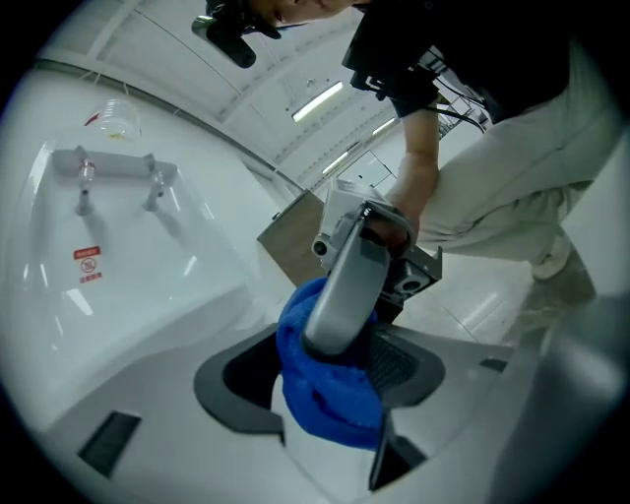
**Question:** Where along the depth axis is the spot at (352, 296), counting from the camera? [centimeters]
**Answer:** 7.8

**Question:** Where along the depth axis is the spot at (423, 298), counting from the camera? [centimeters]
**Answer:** 49.8

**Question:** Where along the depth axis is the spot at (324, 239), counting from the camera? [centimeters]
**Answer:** 16.6

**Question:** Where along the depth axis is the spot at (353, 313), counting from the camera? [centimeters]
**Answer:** 7.4

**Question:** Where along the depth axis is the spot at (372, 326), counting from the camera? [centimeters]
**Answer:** 7.3

